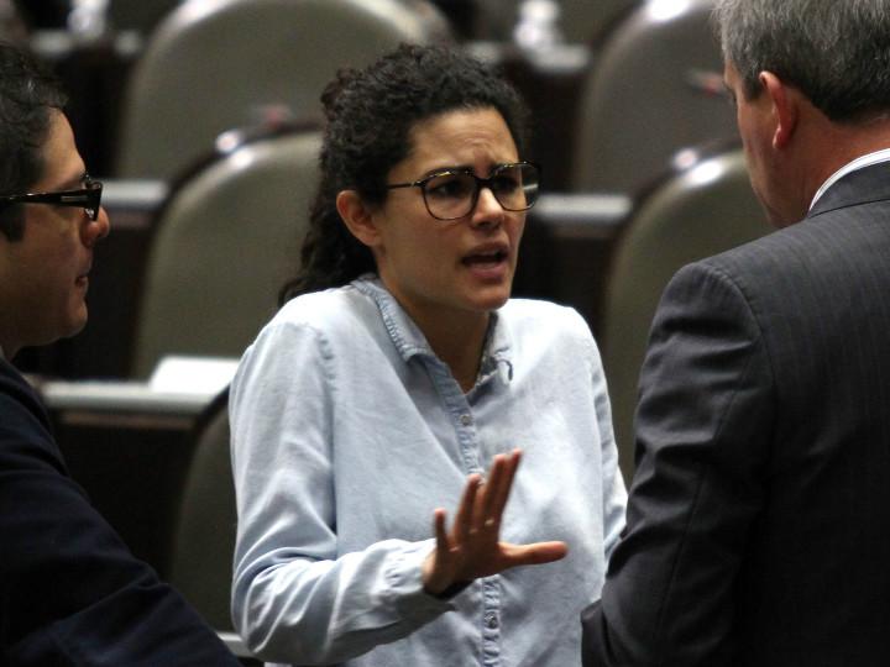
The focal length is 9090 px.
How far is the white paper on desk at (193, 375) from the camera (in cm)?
1019.9
